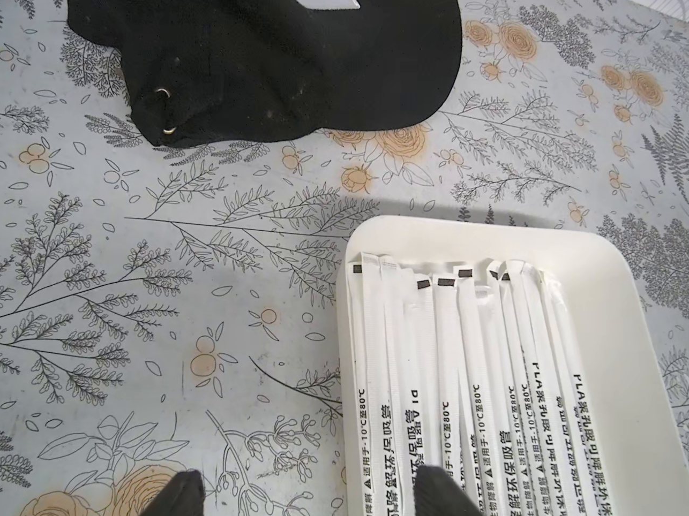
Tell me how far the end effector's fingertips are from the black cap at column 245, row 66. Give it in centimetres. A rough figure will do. about 20 cm
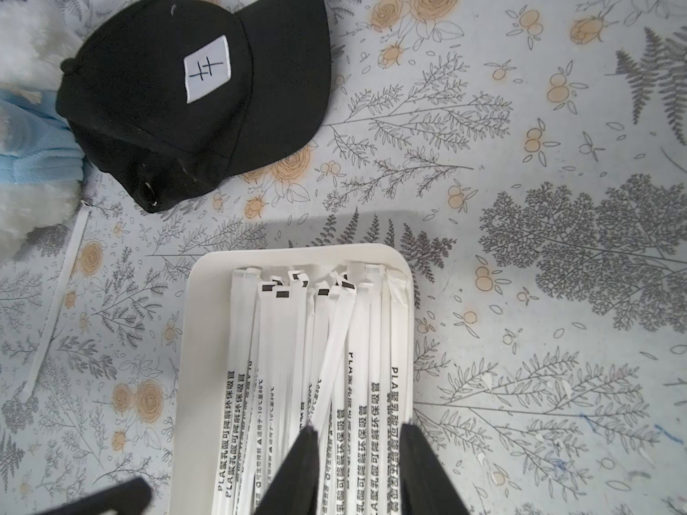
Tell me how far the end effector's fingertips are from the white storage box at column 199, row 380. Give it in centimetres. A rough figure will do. about 21 cm
